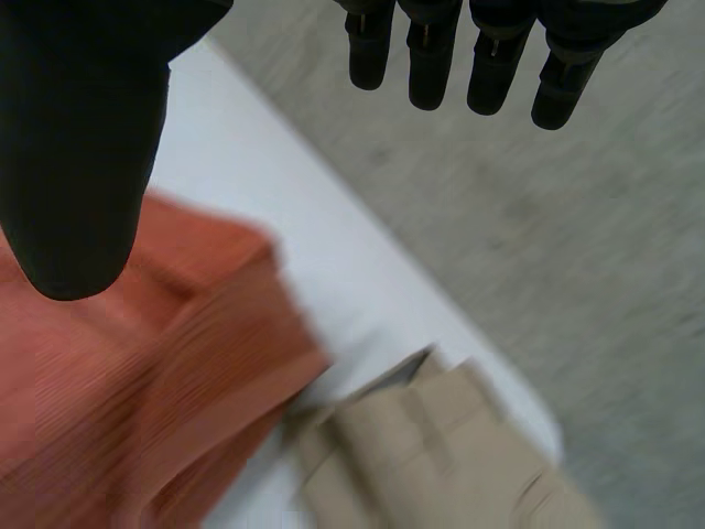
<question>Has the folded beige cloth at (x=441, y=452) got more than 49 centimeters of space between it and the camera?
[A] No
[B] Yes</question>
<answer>[A]</answer>
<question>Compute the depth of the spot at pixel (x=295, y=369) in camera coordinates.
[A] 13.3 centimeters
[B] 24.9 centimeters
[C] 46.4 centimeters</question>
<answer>[B]</answer>
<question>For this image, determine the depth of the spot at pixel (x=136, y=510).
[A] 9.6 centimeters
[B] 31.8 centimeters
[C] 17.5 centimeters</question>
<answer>[C]</answer>
